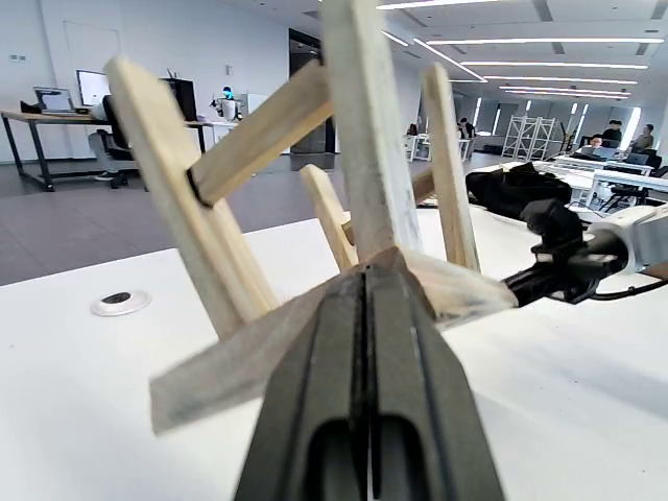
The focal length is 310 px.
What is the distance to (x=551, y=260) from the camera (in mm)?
299

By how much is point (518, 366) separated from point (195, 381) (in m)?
0.34

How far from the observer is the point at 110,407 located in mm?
245

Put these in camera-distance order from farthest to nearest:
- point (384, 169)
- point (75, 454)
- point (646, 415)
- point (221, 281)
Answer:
point (646, 415)
point (75, 454)
point (221, 281)
point (384, 169)

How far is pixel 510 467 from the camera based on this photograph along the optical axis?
0.813ft

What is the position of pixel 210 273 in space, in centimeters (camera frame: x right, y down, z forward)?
(-6.4, 0.3, 14.3)

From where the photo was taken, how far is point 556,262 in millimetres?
296

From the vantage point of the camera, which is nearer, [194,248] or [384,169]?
[384,169]

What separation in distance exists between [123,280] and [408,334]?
460mm

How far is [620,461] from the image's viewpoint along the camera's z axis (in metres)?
0.26

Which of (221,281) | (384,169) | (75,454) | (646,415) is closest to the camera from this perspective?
(384,169)

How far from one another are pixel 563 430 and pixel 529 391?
43mm

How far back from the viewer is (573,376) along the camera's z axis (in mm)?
352

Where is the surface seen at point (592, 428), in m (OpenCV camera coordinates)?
(0.222, 0.150, 0.292)

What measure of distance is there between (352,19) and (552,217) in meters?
0.26

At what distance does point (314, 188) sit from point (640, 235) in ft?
1.00

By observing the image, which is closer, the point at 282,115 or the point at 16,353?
the point at 282,115

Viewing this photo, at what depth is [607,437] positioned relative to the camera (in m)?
0.28

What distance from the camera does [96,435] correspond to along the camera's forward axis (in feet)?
0.73

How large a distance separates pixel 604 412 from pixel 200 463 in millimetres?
365

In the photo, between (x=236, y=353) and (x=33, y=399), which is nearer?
(x=236, y=353)

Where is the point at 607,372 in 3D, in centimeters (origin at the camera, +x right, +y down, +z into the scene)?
(29.6, 12.2, 36.5)

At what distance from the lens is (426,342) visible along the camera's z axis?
0.209ft
